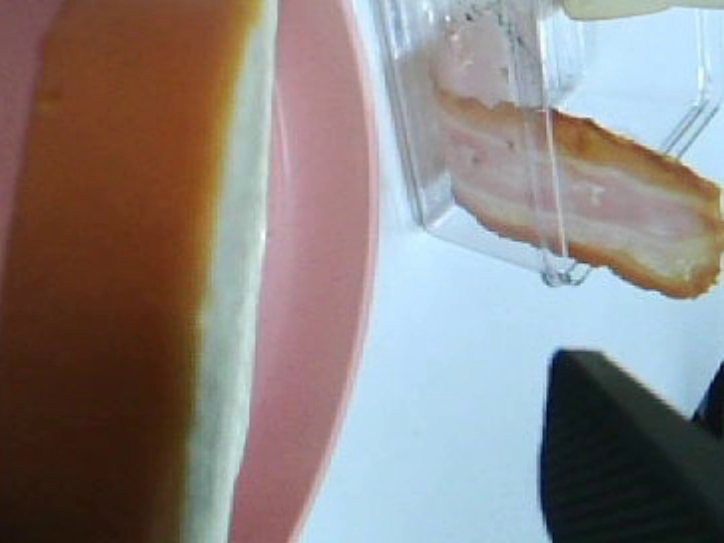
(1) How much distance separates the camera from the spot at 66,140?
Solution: 7.9 cm
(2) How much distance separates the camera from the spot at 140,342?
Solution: 7.9 cm
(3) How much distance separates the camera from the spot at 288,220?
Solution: 23.0 cm
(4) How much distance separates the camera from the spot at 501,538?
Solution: 41.1 cm
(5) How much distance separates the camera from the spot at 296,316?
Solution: 23.6 cm
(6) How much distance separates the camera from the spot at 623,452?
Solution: 10.1 cm
